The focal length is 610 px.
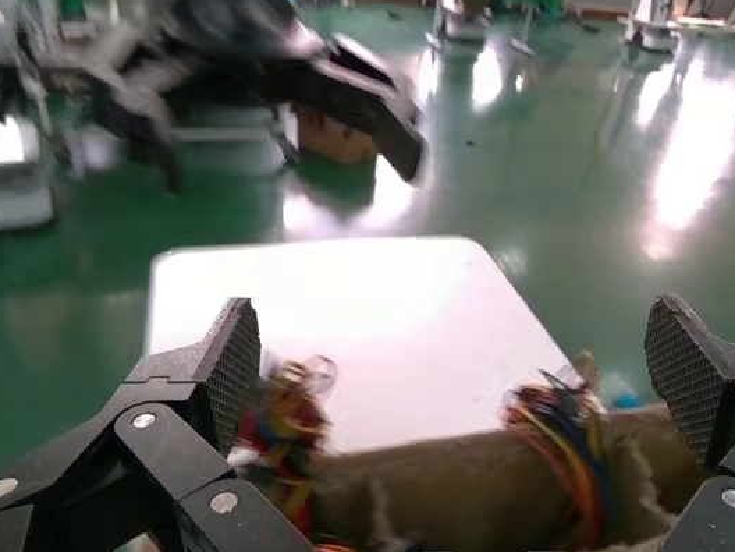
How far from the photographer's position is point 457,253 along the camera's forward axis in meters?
1.061

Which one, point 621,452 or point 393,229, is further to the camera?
point 393,229

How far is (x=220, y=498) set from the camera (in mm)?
83

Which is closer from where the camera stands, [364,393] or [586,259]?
[364,393]

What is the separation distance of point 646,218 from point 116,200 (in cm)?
225.8

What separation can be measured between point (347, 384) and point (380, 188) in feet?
6.467

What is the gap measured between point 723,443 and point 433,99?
3.743m

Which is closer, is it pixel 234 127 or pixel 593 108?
pixel 234 127

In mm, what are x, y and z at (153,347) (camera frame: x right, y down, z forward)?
(-277, 94, 811)

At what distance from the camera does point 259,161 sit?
2.844 m

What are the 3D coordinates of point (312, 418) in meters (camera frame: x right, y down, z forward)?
(-0.028, 0.075, 0.323)

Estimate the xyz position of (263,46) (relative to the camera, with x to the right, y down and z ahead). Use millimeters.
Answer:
(-52, -115, 311)

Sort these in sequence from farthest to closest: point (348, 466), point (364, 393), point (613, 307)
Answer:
point (613, 307), point (364, 393), point (348, 466)

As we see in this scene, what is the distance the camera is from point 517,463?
384mm

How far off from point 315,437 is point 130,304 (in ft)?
5.968

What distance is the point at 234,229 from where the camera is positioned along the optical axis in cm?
236.6

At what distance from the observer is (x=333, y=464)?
0.349 metres

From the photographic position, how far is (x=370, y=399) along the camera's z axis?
760 millimetres

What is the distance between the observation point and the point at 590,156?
3130 mm

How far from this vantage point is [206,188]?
2611 mm

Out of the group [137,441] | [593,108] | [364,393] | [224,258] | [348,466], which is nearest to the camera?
[137,441]

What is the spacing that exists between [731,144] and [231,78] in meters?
3.932

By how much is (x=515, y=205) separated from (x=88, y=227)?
67.57 inches
